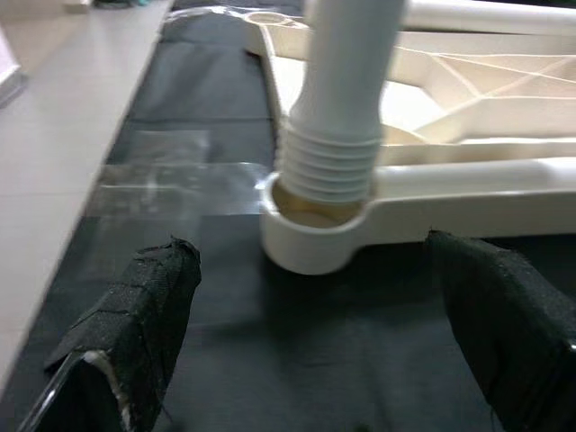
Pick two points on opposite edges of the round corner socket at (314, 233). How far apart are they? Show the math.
Actual size ≈ 4.6 cm
Opposite edges: (262, 214), (357, 249)
Size in pixels = √((357 - 262)² + (249 - 214)²) = 101 px
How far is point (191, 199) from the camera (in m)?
0.209
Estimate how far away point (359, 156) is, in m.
0.140
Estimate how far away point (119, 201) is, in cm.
20.5
